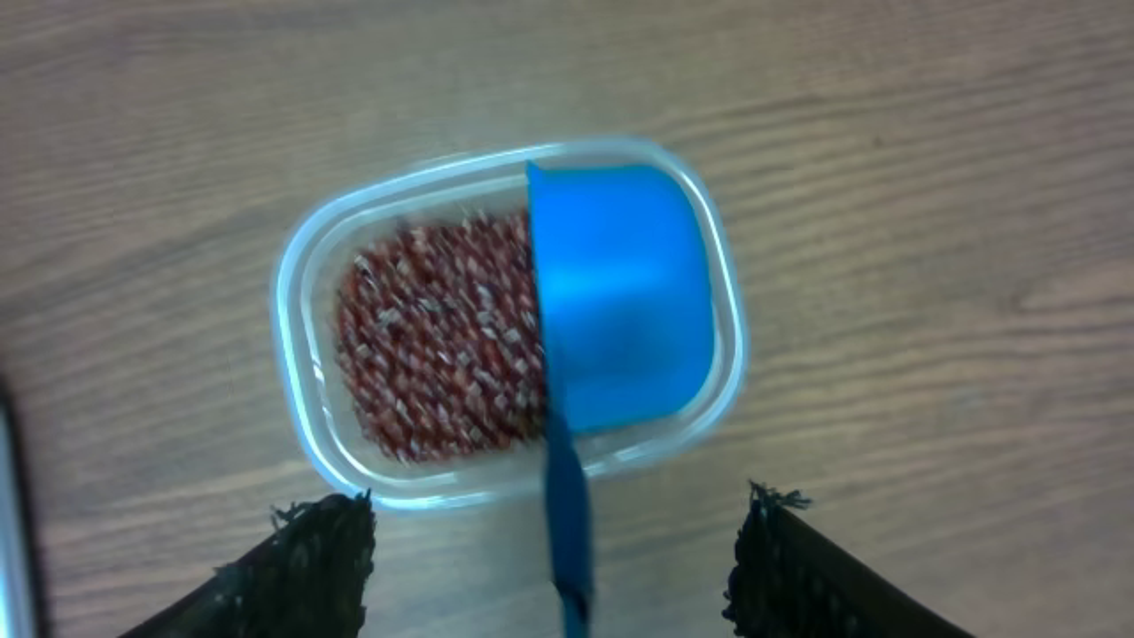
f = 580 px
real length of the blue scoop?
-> 3 inches
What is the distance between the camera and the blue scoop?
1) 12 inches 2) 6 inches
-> 2
